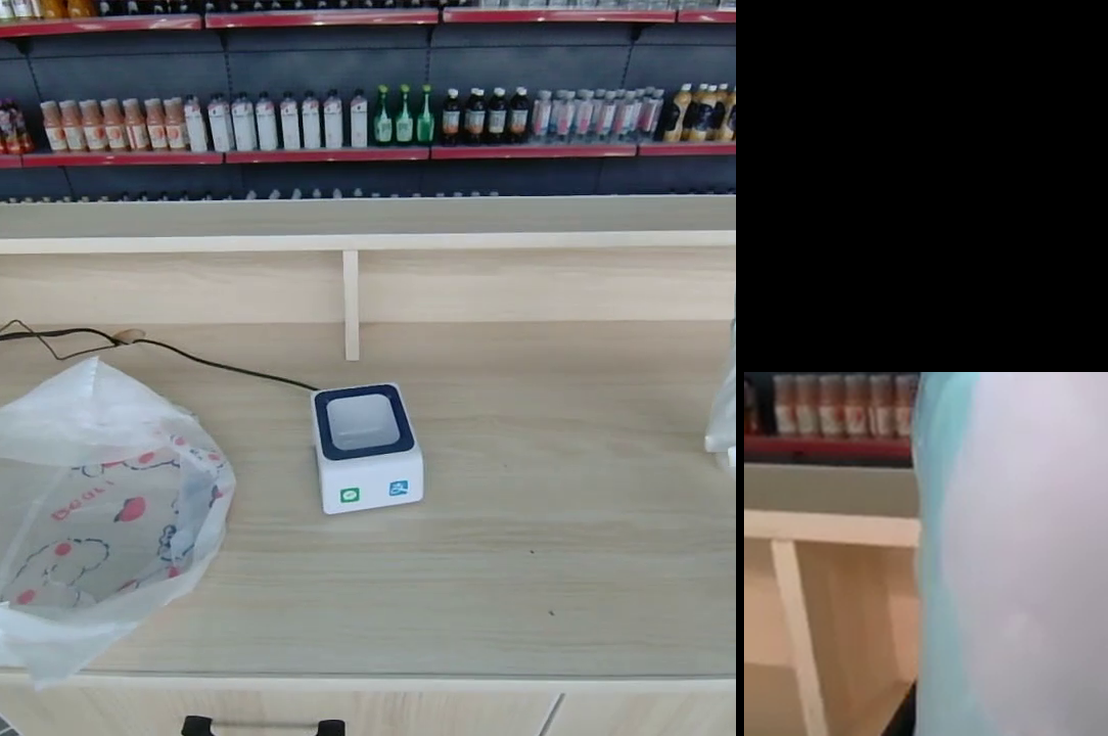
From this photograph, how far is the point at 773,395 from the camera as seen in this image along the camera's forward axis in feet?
7.881

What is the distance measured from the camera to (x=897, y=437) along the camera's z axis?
2.127 meters

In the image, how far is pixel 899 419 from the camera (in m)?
2.104

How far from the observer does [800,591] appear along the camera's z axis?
504 mm

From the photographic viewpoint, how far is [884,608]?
603 mm

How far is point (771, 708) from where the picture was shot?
0.609 metres

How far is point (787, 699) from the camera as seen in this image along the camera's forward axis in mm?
617

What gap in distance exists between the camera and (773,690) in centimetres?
63.4

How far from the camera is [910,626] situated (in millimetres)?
623
